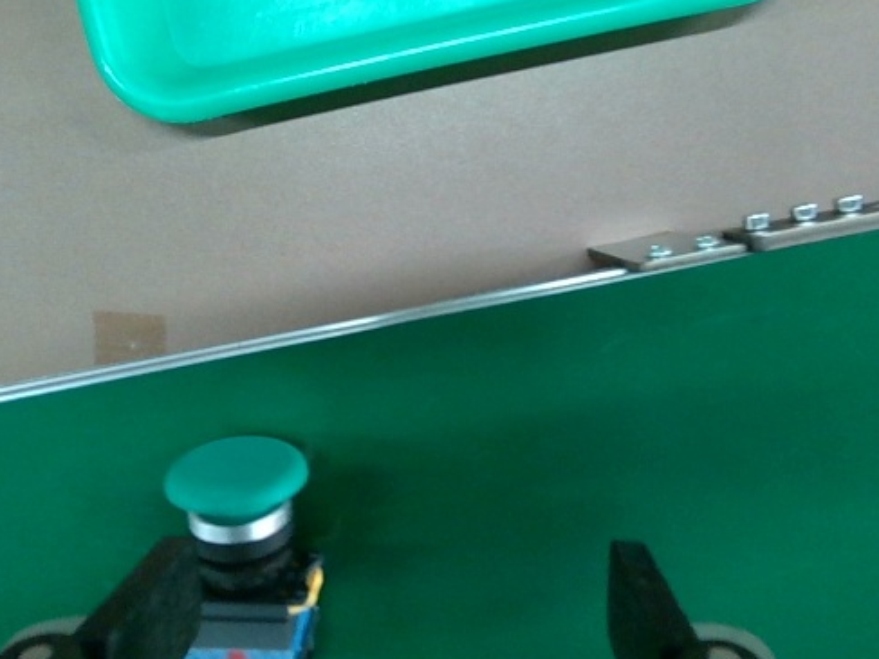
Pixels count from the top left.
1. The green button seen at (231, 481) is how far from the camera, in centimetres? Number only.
19.8
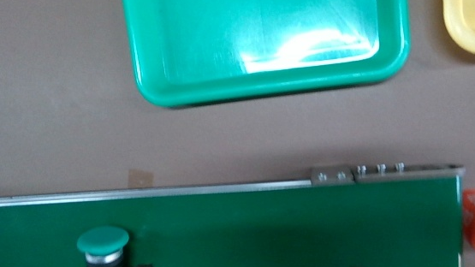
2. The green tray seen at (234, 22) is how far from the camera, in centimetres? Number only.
31.8
